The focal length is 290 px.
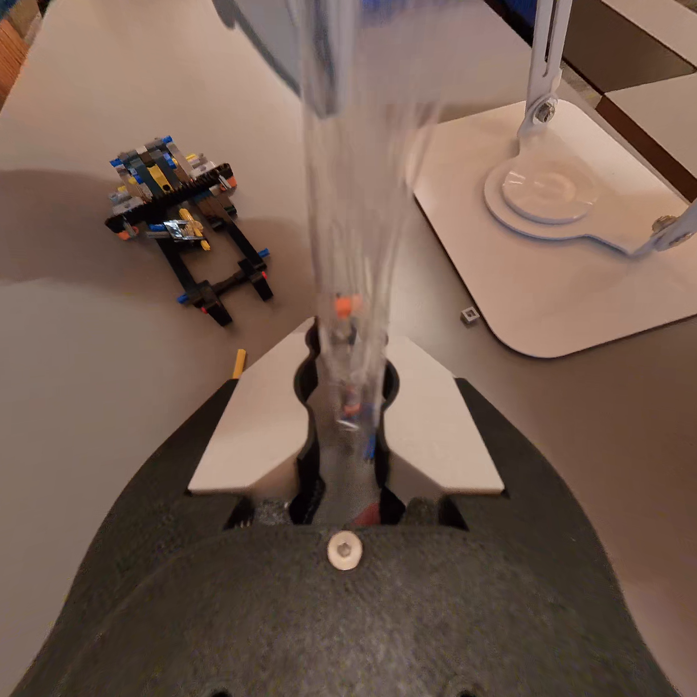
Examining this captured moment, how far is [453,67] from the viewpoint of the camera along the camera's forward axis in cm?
30.1

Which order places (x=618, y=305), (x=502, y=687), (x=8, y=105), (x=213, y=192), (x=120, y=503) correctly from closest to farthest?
(x=502, y=687) < (x=120, y=503) < (x=618, y=305) < (x=213, y=192) < (x=8, y=105)

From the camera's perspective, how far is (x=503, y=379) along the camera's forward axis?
6.64 inches

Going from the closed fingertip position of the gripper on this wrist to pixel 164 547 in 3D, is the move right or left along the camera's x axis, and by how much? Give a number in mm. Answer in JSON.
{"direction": "left", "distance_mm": 34}

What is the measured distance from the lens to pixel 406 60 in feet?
0.669

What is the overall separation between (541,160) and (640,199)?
73mm

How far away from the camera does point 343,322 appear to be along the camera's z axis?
6.7 cm

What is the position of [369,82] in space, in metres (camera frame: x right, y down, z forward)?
(0.004, -0.058, 0.064)

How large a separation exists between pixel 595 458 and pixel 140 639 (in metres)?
0.189

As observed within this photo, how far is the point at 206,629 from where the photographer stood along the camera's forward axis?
0.041m

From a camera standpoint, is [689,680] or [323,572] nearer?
[323,572]

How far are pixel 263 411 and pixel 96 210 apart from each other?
293 mm

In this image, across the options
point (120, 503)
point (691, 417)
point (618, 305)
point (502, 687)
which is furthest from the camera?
point (618, 305)

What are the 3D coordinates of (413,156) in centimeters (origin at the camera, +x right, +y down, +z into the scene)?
(5.4, -15.9, 24.2)

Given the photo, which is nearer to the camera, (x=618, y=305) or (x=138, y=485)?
(x=138, y=485)

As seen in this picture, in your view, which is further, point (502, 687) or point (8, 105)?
point (8, 105)

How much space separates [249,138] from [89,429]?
27.7 centimetres

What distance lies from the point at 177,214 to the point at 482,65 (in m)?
0.335

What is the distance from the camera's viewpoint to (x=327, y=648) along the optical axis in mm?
40

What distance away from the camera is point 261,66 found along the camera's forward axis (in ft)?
1.083

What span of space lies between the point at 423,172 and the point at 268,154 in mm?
141

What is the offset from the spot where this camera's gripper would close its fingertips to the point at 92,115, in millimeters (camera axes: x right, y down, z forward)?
(-276, -236, 163)

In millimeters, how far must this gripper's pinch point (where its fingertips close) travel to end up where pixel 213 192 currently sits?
193

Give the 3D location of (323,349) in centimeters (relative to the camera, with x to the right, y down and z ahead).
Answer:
(-1.0, 0.0, 12.0)

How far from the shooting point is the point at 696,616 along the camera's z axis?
0.122 metres

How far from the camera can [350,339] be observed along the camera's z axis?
2.76 inches

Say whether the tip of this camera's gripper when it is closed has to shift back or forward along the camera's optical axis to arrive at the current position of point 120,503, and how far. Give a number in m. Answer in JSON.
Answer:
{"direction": "back", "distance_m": 0.093}
